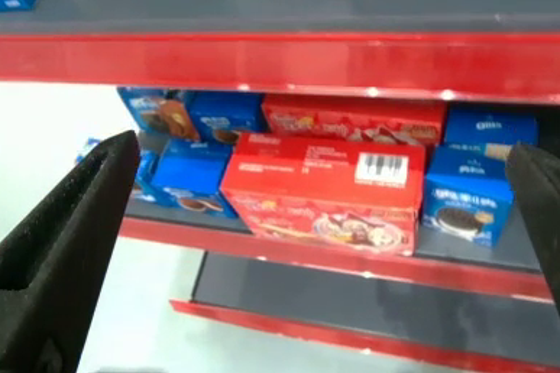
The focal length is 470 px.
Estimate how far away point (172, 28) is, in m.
0.329
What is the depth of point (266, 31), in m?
0.307
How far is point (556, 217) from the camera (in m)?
0.103
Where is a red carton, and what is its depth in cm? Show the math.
Location: (324, 193)
Edges: (222, 185), (419, 201)
Size in pixels = √((419 - 222)² + (201 - 185)²) = 198 px
Physical size ≈ 23.8 cm
Distance from the camera = focal length × physical size / size in pixels = 470 × 23.8 / 198 = 56.5 cm
